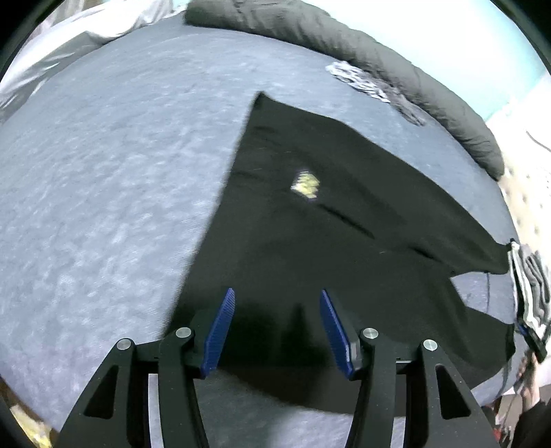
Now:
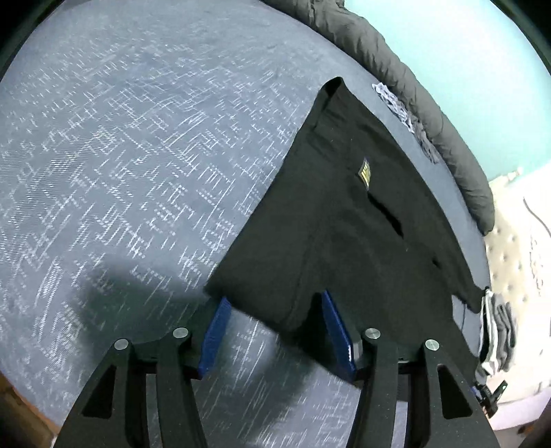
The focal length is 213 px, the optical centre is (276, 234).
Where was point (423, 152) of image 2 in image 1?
[405, 119]
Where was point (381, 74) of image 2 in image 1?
[335, 51]
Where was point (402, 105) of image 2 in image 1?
[369, 76]
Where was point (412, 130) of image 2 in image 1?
[386, 99]
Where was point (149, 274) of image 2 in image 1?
hidden
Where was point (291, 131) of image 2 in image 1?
[211, 197]
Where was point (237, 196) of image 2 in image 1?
[167, 297]
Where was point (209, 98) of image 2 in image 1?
[127, 204]
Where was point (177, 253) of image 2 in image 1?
hidden
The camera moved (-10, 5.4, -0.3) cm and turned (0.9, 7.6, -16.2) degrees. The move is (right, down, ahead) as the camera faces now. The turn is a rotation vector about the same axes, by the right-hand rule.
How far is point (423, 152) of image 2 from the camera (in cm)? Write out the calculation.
In image 1: (405, 119)
Lens distortion: too large to triangulate
Depth by eye ≈ 62.8 cm
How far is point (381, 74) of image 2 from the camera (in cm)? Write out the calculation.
In image 1: (335, 51)
Lens distortion: too large to triangulate
Depth by eye ≈ 61.0 cm
